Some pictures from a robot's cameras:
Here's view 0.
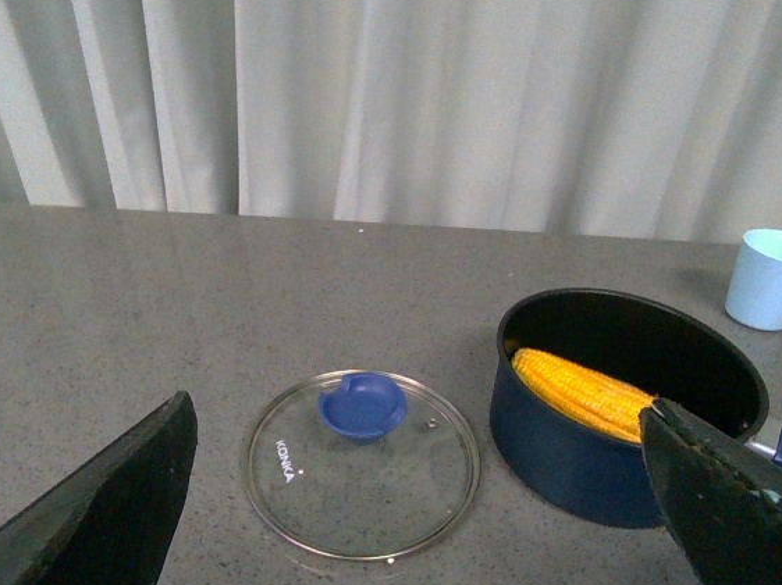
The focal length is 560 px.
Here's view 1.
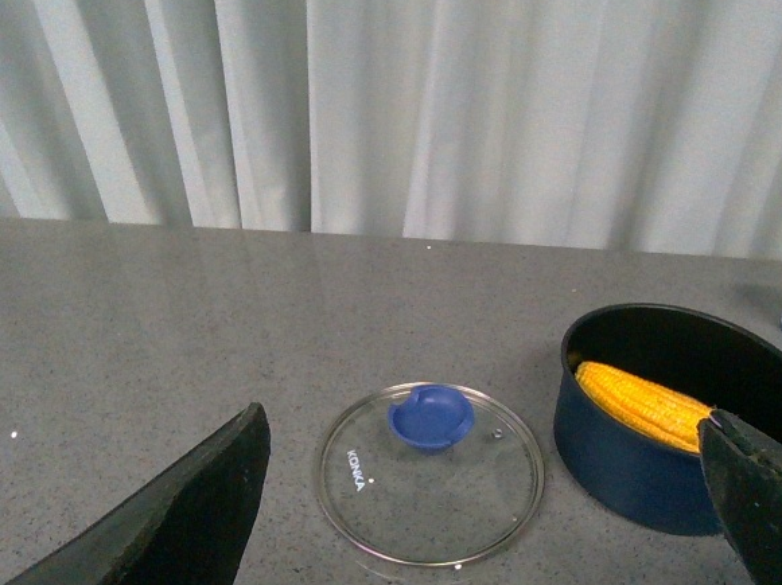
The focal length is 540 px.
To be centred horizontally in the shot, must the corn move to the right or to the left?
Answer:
Left
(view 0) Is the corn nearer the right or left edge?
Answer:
Right
